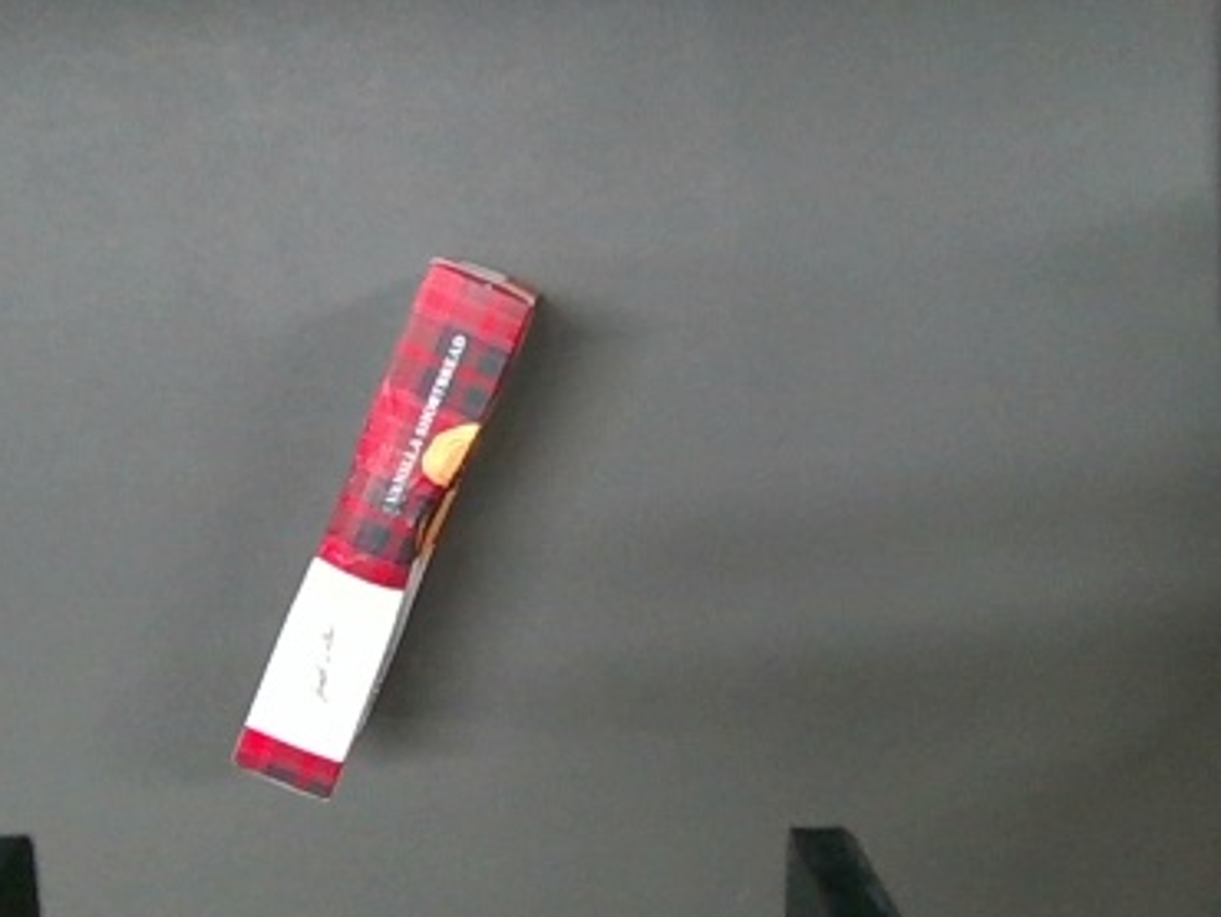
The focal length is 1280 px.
> Determine the physical width of the red snack box. Round it.
4cm
> For this image, determine the depth of the red snack box. Round it.
47cm
> How long is it, the red snack box? Round it.
21cm
